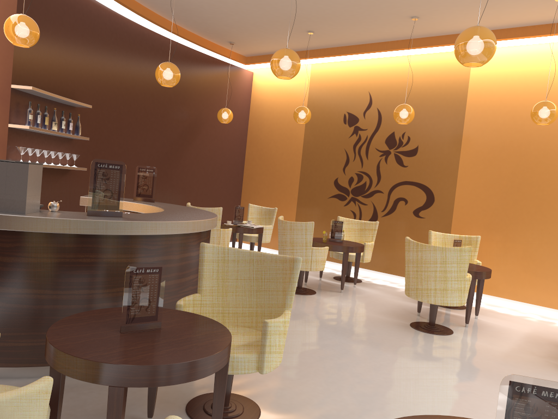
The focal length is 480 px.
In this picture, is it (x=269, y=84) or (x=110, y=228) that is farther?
(x=269, y=84)

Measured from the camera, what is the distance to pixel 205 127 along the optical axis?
9515 millimetres

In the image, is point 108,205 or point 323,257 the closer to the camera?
point 108,205

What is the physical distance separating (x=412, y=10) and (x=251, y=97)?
15.1 ft

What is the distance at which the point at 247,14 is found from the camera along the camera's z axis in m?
7.43

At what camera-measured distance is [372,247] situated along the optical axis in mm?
7868

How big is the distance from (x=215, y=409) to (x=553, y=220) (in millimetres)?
6220

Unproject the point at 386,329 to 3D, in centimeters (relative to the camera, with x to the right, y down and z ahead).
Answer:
(118, 132, 532)

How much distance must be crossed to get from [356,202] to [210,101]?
3.49 metres

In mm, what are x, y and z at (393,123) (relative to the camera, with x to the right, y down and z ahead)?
(1991, -1497, 8429)

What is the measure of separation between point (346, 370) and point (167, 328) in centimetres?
201

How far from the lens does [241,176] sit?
1052cm

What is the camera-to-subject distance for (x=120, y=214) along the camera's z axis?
11.9 ft

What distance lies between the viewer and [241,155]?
10.5 meters

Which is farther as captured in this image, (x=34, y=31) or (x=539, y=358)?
(x=539, y=358)

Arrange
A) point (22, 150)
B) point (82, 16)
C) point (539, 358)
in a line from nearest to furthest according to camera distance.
point (539, 358), point (22, 150), point (82, 16)

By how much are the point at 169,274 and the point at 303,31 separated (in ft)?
18.2

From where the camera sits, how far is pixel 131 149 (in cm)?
798

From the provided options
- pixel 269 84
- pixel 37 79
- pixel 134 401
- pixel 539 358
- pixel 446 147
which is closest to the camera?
pixel 134 401

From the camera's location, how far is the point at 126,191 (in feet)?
26.2

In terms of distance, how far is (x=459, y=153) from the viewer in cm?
771

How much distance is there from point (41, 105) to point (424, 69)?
5.89 metres

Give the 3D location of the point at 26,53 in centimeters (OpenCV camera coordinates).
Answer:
(-298, -184, 571)
